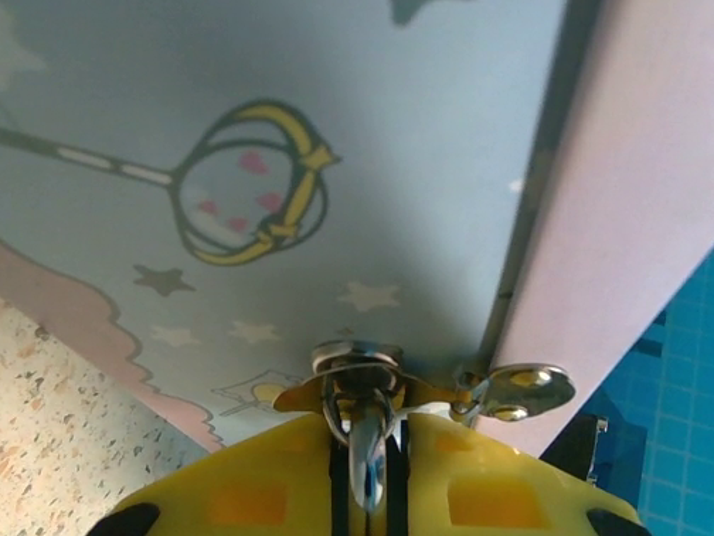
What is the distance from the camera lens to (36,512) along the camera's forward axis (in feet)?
0.443

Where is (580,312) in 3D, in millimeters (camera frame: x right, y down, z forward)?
(26, 5, 63)

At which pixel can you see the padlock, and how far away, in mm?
[366,454], 64 mm

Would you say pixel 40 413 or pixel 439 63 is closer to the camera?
pixel 439 63

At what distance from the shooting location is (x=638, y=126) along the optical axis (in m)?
0.040

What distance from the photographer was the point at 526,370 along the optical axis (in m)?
0.077

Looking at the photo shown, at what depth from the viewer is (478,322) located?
66mm

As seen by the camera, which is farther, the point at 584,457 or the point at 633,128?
the point at 584,457

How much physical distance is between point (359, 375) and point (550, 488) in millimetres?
28

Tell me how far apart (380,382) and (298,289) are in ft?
0.067

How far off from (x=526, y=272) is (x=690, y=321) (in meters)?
0.761

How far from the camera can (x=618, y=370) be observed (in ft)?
2.264

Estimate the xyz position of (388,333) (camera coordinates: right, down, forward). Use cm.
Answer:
(0.4, 0.8, 7.0)

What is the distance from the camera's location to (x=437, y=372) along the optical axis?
0.078 meters

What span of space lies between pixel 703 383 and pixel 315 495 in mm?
745

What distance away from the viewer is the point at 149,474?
180 mm

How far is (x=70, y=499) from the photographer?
14.6 centimetres

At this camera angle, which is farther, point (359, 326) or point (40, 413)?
point (40, 413)
